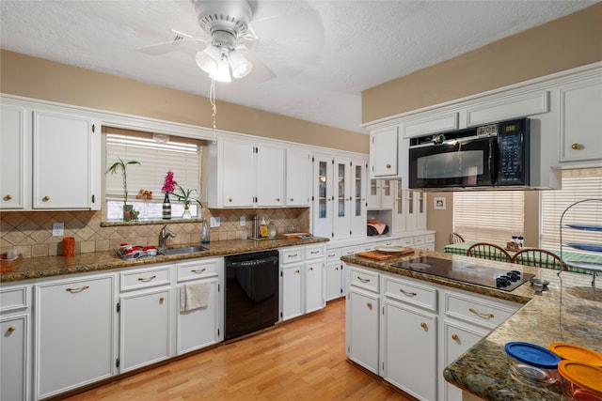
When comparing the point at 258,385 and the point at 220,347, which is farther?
the point at 220,347

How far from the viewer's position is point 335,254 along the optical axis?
162 inches

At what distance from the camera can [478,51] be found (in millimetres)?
2145

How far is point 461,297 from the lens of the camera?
181 centimetres

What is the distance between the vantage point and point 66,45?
2.14 metres

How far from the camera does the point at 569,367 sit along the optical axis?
0.82 metres

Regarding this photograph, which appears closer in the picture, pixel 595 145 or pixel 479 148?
pixel 595 145

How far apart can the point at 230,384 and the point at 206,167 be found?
2289 mm

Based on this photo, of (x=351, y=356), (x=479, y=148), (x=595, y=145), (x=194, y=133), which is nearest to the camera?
(x=595, y=145)

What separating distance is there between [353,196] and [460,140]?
2413mm

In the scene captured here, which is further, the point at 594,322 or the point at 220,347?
the point at 220,347

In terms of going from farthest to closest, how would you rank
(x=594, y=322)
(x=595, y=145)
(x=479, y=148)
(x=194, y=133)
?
1. (x=194, y=133)
2. (x=479, y=148)
3. (x=595, y=145)
4. (x=594, y=322)

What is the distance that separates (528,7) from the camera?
65.9 inches

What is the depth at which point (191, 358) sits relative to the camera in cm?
269

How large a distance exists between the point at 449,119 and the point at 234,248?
2.31 m

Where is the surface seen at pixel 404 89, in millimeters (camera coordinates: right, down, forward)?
(951, -1015, 2609)

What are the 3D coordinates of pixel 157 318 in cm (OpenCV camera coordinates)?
(-126, 104, 251)

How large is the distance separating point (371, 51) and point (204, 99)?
1.92 meters

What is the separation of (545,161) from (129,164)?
3553 millimetres

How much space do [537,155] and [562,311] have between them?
1021mm

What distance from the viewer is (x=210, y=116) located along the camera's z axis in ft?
10.6

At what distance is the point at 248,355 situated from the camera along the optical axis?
2.73 meters

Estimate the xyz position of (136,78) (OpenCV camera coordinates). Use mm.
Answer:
(-1556, -1159, 2705)
